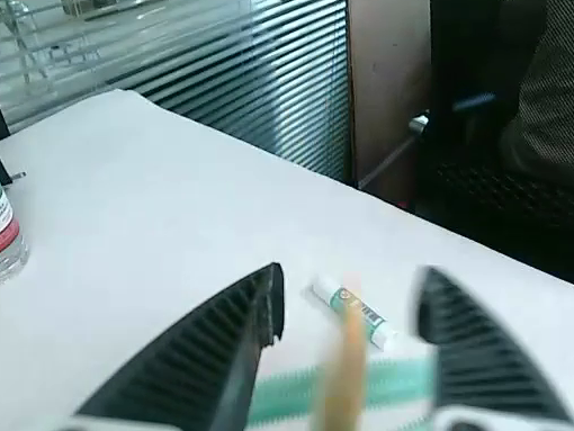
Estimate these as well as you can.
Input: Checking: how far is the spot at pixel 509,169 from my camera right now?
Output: Approximately 76.8 centimeters
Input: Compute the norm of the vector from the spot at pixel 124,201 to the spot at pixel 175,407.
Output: Approximately 48.4 centimeters
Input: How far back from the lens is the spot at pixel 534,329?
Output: Approximately 41.3 centimeters
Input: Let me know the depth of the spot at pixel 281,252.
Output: Approximately 48.5 centimeters
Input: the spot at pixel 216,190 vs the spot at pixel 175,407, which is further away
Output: The spot at pixel 216,190
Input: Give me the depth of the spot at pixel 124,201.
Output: Approximately 54.6 centimeters
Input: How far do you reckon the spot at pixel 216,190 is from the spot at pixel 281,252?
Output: Approximately 11.8 centimeters
